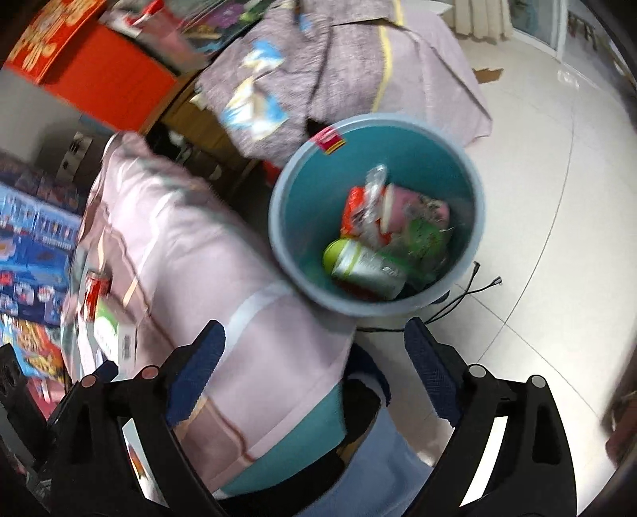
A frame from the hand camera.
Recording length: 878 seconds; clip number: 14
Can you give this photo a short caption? A gripper reaches toward a round tub of colourful items beside folded fabric on a tiled floor.
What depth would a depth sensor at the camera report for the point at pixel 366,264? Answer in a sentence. It's 0.297m away.
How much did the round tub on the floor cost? The photo can't show that.
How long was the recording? The recording was 878 seconds long.
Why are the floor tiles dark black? They aren't; the tiles are white or pale.
